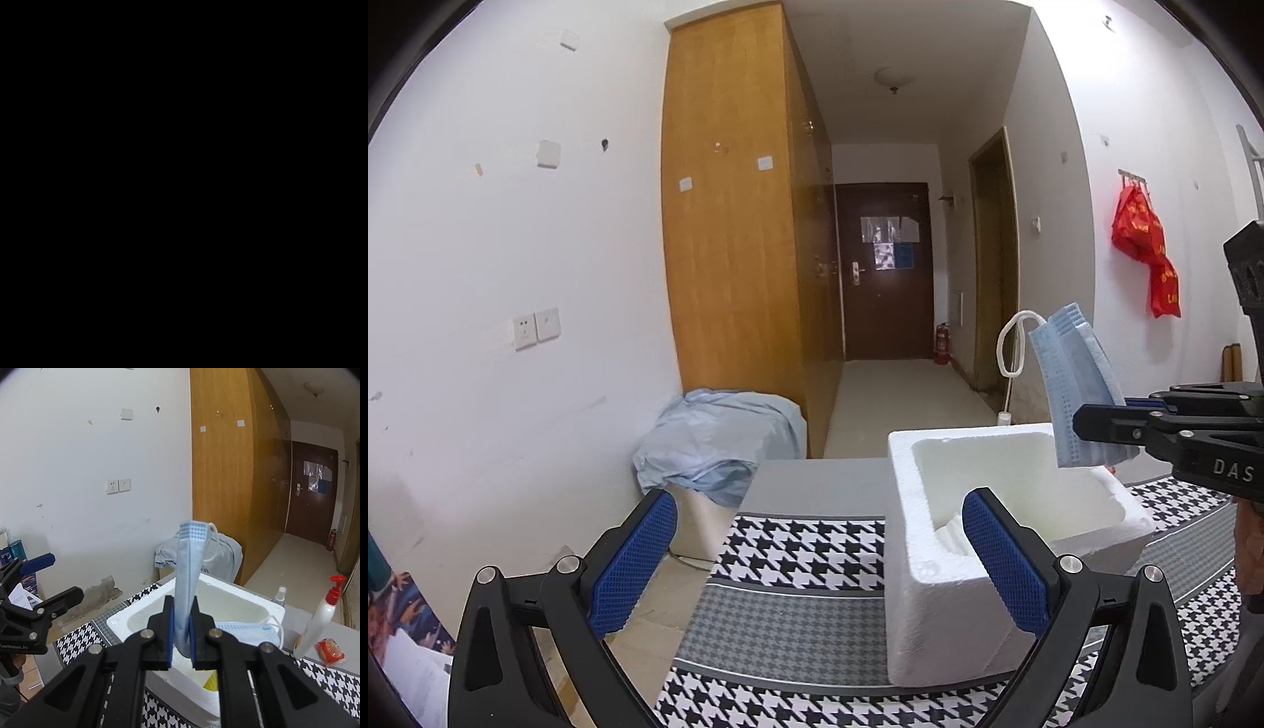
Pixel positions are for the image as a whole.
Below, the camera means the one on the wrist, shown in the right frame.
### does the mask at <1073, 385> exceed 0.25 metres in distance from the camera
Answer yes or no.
no

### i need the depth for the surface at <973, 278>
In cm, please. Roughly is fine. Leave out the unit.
271

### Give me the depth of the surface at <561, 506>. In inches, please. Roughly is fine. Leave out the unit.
30

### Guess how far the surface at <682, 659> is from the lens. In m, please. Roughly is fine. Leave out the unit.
0.23

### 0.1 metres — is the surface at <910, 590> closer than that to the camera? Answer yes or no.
no

